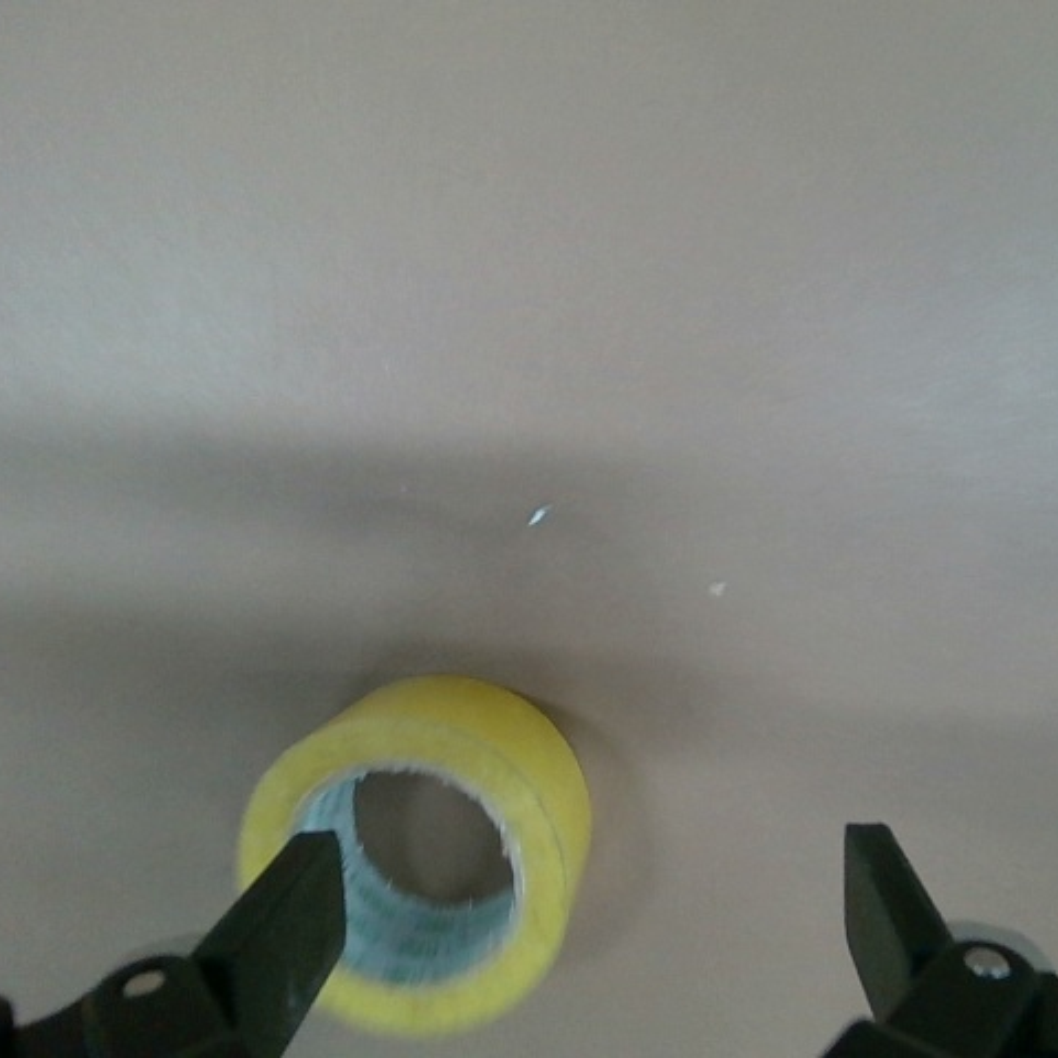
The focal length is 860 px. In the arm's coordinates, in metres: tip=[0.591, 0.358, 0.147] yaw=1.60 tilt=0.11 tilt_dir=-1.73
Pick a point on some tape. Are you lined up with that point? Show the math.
Tape: pixel (428, 968)
Going straight down, the gripper lands at: (658, 665)
Gap right in the picture ≈ -0.071 m
Gap up in the picture ≈ -0.088 m
Picture right, in the arm's axes = (cos(yaw), sin(yaw)) = (cos(1.60), sin(1.60)) = (-0.029, 1.000)
Picture up, in the arm's axes = (-sin(yaw), cos(yaw)) = (-1.000, -0.029)
Move = gap right × picture right + gap up × picture up = -0.071 × (-0.029, 1.000) + (-0.088) × (-1.000, -0.029) = (0.090, -0.068) m
Target = tip + move = (0.591, 0.358) + (0.090, -0.068) = (0.681, 0.290) m
Length of the move = √(0.090² + (-0.068)²) = 0.113 m
Lined up (within 0.02 m)? 0.113 ≥ 0.02, so no
